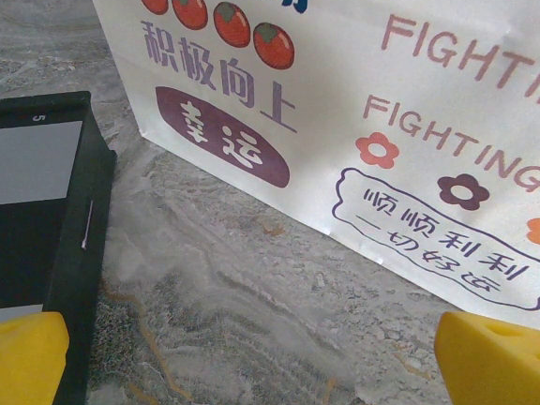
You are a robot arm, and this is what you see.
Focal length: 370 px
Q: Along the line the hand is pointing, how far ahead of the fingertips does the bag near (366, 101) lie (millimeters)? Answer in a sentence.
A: Depth-wise, along the approach, the bag near (366, 101) lies in front of the fingers by 29 mm.
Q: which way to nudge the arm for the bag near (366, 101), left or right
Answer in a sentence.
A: In the photo, the bag near (366, 101) is found to the right of the gripper.
